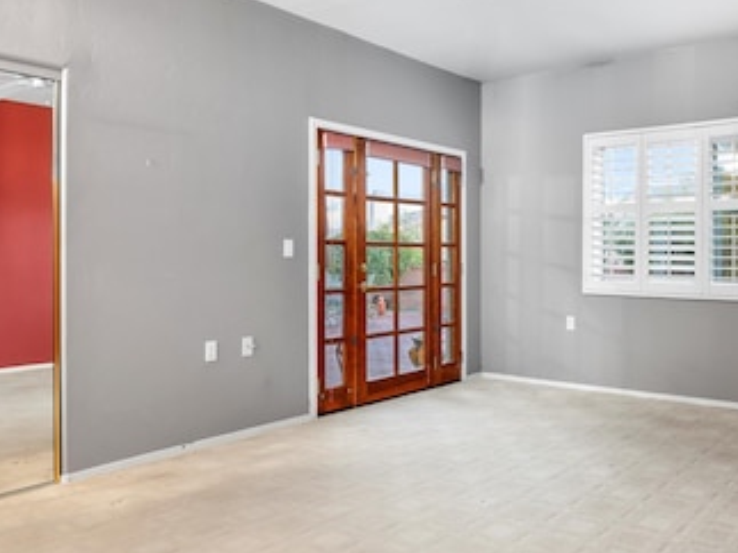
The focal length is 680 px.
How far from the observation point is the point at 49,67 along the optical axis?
368 cm

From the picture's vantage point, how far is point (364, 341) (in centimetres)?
528

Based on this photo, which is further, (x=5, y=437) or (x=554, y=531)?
(x=5, y=437)

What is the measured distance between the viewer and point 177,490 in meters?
3.56

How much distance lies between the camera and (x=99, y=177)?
12.6ft

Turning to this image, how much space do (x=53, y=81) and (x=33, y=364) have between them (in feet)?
4.85

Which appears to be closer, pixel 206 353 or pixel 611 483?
pixel 611 483

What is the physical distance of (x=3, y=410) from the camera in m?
4.01

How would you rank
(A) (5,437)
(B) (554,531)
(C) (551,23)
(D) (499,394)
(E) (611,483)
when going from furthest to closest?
(D) (499,394) > (C) (551,23) > (A) (5,437) > (E) (611,483) > (B) (554,531)

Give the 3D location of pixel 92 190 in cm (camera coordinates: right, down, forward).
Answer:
(-143, -46, 381)

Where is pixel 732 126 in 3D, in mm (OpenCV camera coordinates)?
(2734, -1124, 4773)

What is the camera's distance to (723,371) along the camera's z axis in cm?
487

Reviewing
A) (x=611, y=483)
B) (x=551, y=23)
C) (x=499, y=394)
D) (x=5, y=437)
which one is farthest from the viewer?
(x=499, y=394)

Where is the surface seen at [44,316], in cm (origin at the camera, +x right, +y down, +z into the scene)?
(-167, 20, 383)

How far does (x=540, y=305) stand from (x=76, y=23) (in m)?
4.10

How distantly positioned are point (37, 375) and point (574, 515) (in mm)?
2824

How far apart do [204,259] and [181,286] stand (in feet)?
0.74

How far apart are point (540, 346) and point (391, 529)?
3.41 metres

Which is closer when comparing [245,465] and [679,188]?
[245,465]

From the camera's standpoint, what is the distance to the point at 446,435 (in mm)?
4407

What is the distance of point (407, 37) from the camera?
16.8 feet

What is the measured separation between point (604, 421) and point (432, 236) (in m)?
2.17

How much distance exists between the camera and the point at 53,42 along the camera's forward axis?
12.0 ft
